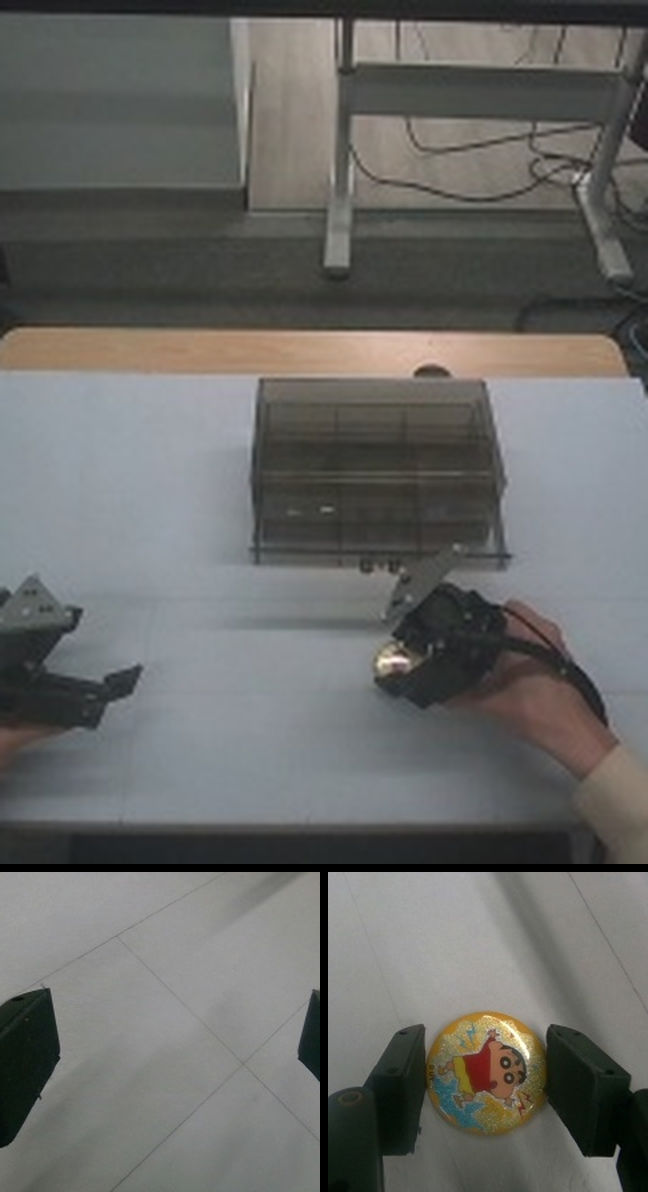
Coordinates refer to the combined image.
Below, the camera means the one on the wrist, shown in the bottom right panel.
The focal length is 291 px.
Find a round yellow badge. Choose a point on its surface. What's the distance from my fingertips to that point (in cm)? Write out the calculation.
Where the fingertips would meet: pixel (483, 1048), depth ≈ 11.2 cm
Round yellow badge: pixel (485, 1072), depth ≈ 8.6 cm
Ahead = object depth - fingertip depth = 8.6 - 11.2 = -2.6 cm
Right of the fingertips ≈ -0.1 cm
Down from the fingertips ≈ 0.6 cm
Total distance = √(ahead² + right² + down²) = √((-2.6)² + (-0.1)² + 0.6²) = 2.7 cm
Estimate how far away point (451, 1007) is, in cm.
11.5
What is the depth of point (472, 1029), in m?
0.089
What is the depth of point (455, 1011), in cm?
11.4
